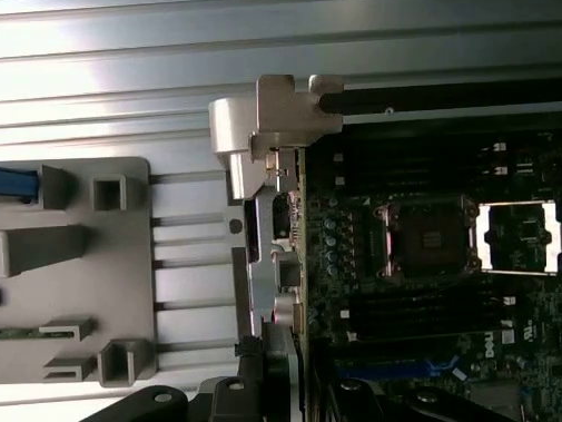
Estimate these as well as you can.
(1) What's the range from the camera to the point at <58, 421> (cm)?
Solution: approximately 40.1 cm
(2) What's the range from the camera to the point at <553, 326> (cm)?
Solution: approximately 41.2 cm
(3) What's the range from the camera to the motherboard @ <430, 317> (cm)?
Solution: approximately 39.9 cm
(4) What's the range from the camera to the point at <9, 156> (cm)?
Solution: approximately 39.8 cm
(5) What's the range from the camera to the point at <204, 20> (cm)?
Solution: approximately 40.7 cm
(6) What's the range from the camera to the point at <141, 314> (cm)?
Solution: approximately 39.9 cm
